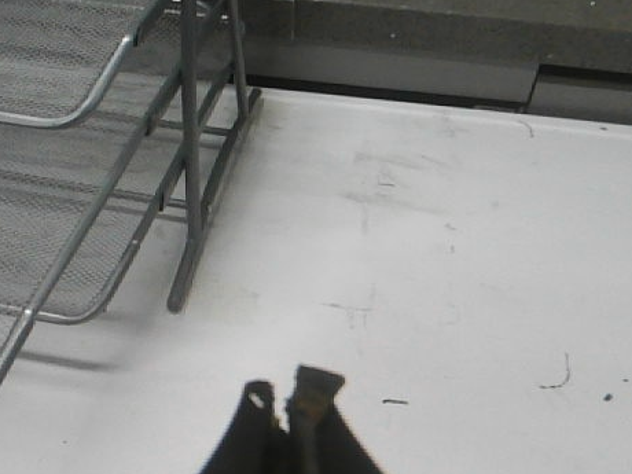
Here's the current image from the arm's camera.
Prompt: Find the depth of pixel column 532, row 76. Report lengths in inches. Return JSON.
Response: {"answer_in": 24.6}

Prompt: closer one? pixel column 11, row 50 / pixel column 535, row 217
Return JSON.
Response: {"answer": "pixel column 11, row 50"}

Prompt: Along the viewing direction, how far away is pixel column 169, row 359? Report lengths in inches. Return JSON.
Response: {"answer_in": 16.6}

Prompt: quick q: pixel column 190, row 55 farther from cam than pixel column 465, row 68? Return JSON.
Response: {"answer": false}

